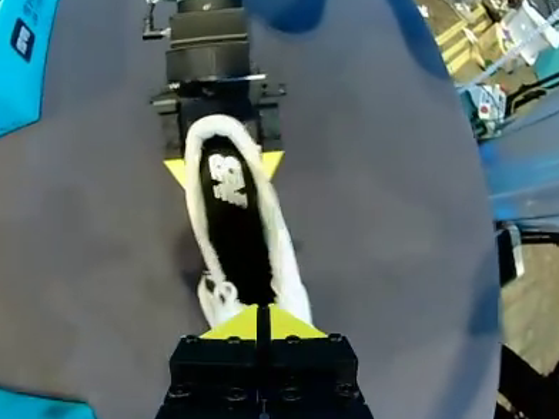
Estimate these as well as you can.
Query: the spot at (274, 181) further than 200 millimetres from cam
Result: yep
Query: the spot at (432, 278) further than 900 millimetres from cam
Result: nope
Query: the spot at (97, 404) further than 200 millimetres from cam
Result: yep
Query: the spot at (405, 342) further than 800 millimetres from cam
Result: nope
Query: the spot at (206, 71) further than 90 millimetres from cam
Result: yep
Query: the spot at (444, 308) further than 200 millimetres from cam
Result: yep
